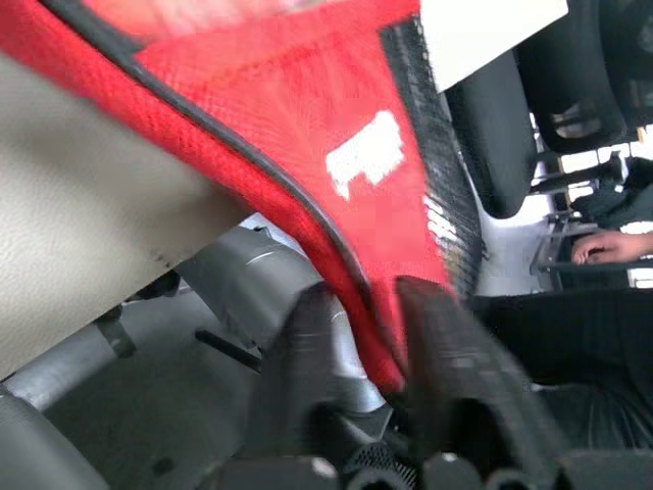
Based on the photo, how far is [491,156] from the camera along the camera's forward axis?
35.27 inches

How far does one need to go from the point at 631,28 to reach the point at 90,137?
128.8 centimetres

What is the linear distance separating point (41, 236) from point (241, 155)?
0.182 ft

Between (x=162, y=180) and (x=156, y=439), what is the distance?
89.2 centimetres

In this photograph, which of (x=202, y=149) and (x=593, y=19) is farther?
(x=593, y=19)

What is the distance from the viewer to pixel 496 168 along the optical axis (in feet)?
3.01

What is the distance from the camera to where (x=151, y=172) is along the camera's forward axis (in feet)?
0.36

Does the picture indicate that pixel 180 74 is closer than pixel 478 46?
Yes

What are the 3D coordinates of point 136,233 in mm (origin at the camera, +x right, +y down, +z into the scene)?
(-52, -4, 110)

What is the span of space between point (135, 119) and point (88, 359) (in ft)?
2.79

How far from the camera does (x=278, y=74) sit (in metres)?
0.10

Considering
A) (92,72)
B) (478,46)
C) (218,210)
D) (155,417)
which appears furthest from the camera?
(155,417)

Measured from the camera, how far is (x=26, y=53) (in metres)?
0.08

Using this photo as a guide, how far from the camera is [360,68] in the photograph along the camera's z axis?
0.13m

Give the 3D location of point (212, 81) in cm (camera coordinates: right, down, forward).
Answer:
(-2.4, -3.6, 8.4)

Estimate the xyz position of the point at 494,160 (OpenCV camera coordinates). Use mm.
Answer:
(388, -204, 910)

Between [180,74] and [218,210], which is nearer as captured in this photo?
[180,74]

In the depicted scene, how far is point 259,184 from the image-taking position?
0.270 feet

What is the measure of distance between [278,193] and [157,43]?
0.04 metres

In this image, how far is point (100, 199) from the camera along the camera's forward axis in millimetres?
103

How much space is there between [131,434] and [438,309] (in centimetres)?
92.6

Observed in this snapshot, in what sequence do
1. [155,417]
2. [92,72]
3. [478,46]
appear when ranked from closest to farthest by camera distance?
[92,72]
[478,46]
[155,417]

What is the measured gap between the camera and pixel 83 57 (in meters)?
0.07
